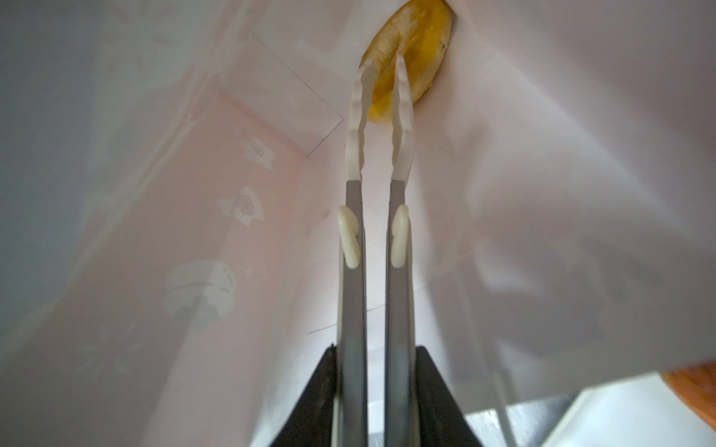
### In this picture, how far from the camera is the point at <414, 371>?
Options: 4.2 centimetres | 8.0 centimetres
8.0 centimetres

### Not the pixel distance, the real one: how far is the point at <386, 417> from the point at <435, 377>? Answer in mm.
18 millimetres

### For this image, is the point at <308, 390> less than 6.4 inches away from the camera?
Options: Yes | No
Yes

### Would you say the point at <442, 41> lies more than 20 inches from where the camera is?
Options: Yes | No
No

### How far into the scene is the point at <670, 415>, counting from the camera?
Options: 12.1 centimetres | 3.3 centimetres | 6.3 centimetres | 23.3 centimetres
12.1 centimetres

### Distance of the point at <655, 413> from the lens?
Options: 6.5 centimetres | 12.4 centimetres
12.4 centimetres

